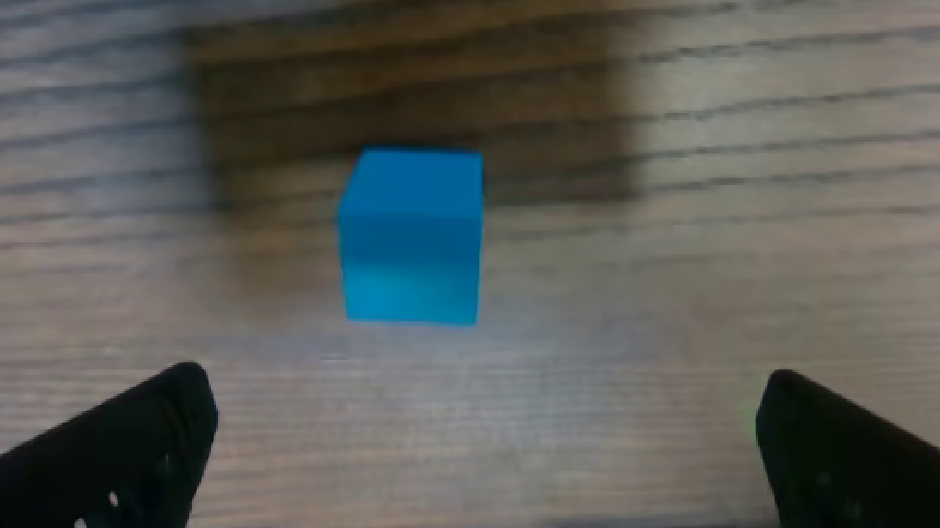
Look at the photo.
- Is the width of the small blue cube near (410, 203) above 6 cm? Return a boolean.
- false
